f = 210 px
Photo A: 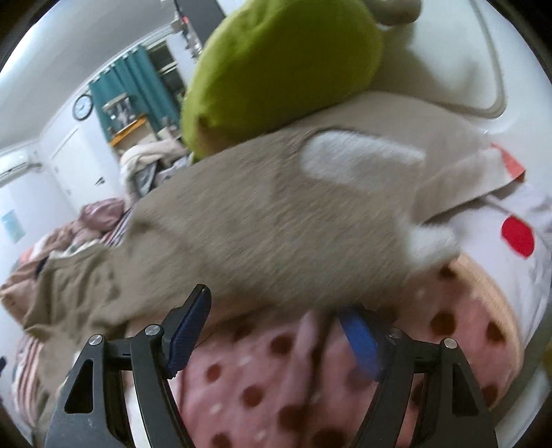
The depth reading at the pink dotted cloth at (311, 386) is 10.2 cm.
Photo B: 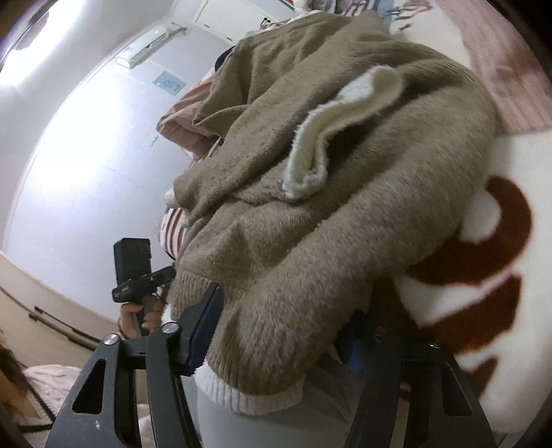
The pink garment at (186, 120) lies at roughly 69.9 cm from the camera.
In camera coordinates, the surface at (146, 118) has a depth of 195.8 cm.
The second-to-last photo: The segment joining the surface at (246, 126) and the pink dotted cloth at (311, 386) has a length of 19.3 cm.
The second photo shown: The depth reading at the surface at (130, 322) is 29.1 cm.
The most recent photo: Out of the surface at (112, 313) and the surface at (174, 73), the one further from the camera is the surface at (174, 73).
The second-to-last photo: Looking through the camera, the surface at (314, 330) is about 13.2 cm away.
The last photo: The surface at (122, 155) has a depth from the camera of 184.7 cm.
